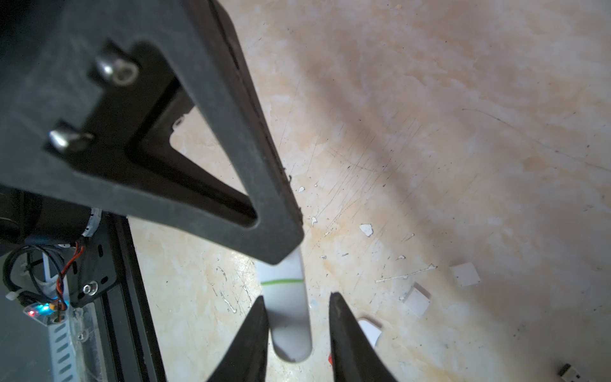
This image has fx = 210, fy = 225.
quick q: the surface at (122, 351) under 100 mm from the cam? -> nope
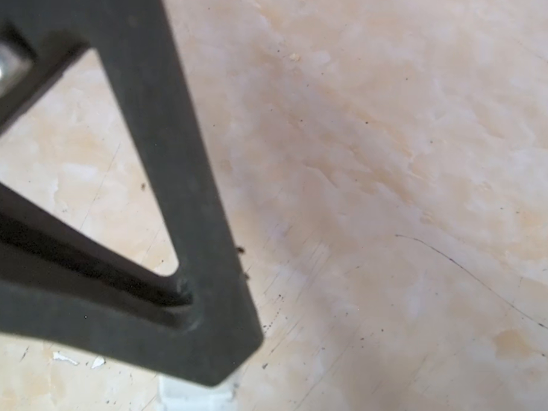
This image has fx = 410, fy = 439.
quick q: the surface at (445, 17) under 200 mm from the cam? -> nope
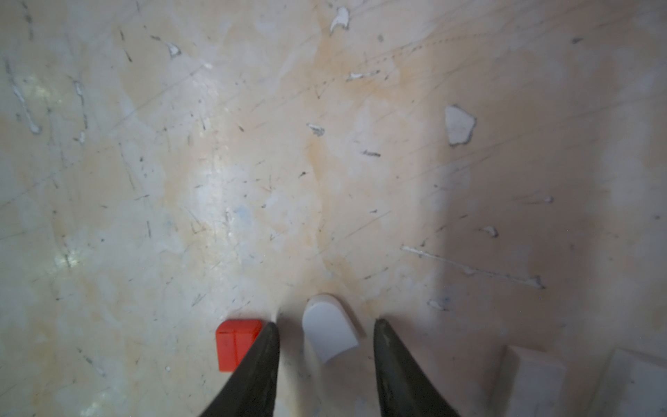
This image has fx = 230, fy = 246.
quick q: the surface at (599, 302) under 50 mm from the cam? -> nope
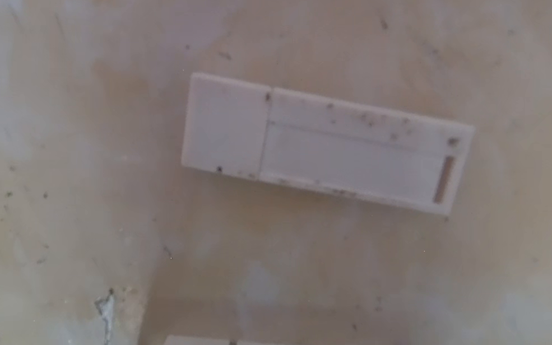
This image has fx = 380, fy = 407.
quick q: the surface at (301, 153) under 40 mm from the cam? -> nope
